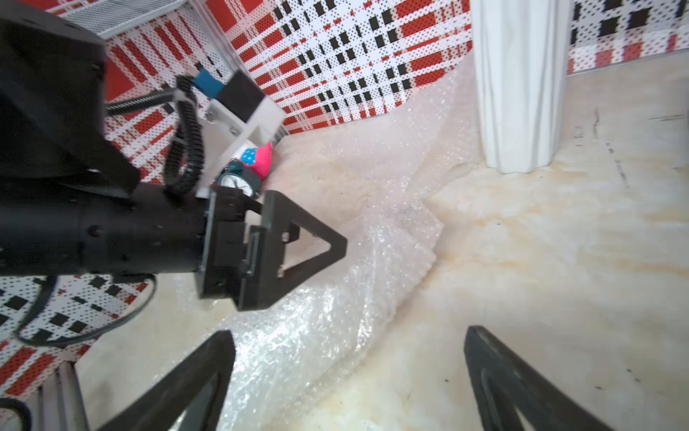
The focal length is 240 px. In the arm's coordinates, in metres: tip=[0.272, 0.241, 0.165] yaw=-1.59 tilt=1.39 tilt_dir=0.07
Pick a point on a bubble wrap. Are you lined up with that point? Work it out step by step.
Bubble wrap: at (362, 171)
Going straight down, the gripper lands: below the image
Offset right in the image ≈ -0.036 m
Offset up in the image ≈ 0.389 m
Image right, in the arm's axes = (cos(yaw), sin(yaw)) = (cos(-1.59), sin(-1.59)) = (-0.019, -1.000)
Image up, in the arm's axes = (-sin(yaw), cos(yaw)) = (1.000, -0.019)
Move = offset right × image right + offset up × image up = -0.036 × (-0.019, -1.000) + 0.389 × (1.000, -0.019) = (0.390, 0.029) m
Target = tip + move = (0.272, 0.241) + (0.390, 0.029) = (0.662, 0.270) m
Distance to move = √(0.390² + 0.029²) = 0.391 m
Lined up (within 0.02 m)? 0.391 ≥ 0.02, so no
